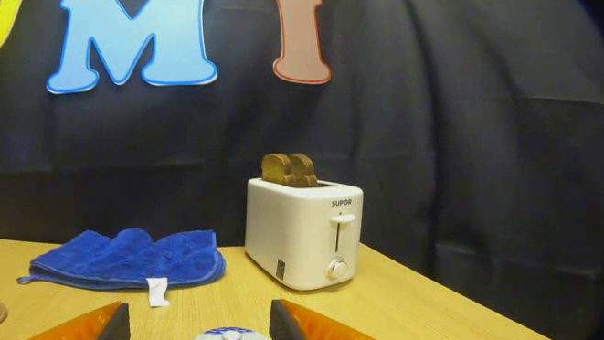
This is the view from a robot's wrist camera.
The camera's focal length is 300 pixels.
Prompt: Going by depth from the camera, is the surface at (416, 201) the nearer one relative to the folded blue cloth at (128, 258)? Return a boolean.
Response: False

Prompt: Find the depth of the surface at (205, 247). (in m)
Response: 0.452 m.

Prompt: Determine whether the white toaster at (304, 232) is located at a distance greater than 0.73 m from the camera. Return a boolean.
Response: False

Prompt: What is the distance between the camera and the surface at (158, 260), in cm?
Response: 38.4 cm.

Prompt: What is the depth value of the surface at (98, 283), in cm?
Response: 31.1 cm.

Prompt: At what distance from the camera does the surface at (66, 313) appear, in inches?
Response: 9.1 in.

